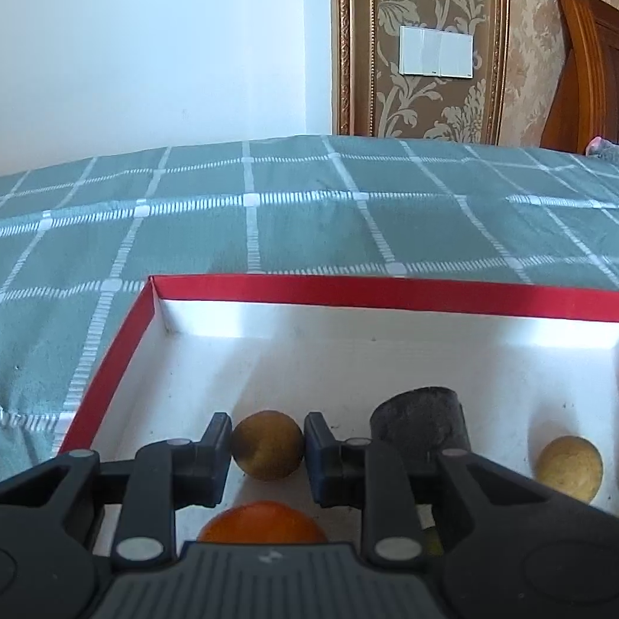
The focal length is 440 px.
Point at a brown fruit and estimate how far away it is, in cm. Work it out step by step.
Location: (266, 441)
Endpoints: (267, 410), (267, 480)
Apparent size = 480 - 410 = 70 px
True size ≈ 2.5 cm
Depth = focal length * true size / apparent size = 440 * 2.5 / 70 = 15.7 cm
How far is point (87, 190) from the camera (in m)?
0.397
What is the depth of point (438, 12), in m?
0.605
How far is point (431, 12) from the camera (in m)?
0.604
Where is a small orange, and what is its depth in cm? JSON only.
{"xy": [259, 521], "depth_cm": 11.1}
